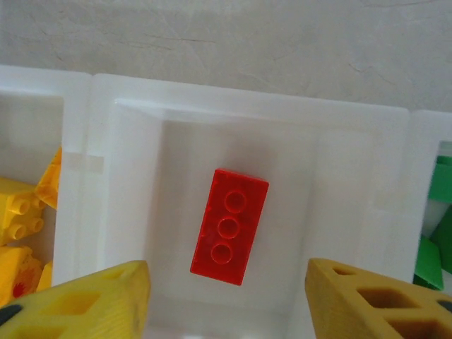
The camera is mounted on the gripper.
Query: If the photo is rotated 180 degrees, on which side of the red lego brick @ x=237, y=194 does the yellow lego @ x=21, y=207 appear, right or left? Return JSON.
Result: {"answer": "right"}
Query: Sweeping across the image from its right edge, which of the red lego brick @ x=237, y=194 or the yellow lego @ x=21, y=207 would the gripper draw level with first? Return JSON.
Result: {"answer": "the red lego brick"}
